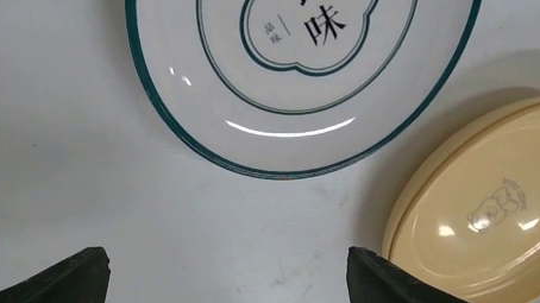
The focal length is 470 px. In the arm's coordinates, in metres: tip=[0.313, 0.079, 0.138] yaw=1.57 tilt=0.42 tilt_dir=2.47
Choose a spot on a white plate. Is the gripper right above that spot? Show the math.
White plate: at (293, 38)
Where the gripper would land: (174, 128)
Offset right in the picture ≈ 0.066 m
Offset up in the picture ≈ 0.038 m
Picture right, in the arm's axes = (cos(yaw), sin(yaw)) = (cos(1.57), sin(1.57)) = (0.001, 1.000)
Picture up, in the arm's axes = (-sin(yaw), cos(yaw)) = (-1.000, 0.001)
Move = offset right * picture right + offset up * picture up = 0.066 * (0.001, 1.000) + 0.038 * (-1.000, 0.001) = (-0.038, 0.066) m
New position = tip + move = (0.313, 0.079) + (-0.038, 0.066) = (0.275, 0.145) m
Length of the move = sqrt((-0.038)^2 + 0.066^2) = 0.076 m
Lined up (within 0.02 m)? 0.076 >= 0.02, so no
